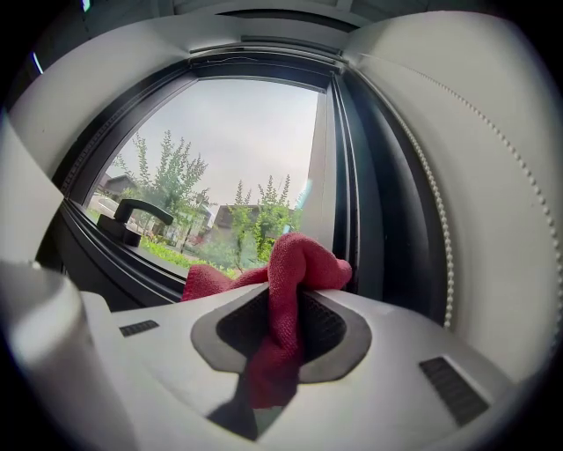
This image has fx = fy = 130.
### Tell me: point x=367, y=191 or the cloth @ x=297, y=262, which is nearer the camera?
The cloth @ x=297, y=262

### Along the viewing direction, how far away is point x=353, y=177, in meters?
Around 0.147 meters

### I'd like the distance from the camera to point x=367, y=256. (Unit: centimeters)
Around 10.8 centimeters

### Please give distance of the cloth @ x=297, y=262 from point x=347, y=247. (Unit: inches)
Around 2.4 inches

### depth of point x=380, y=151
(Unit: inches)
Around 5.5 inches

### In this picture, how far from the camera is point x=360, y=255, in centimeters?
Around 10.9 centimeters

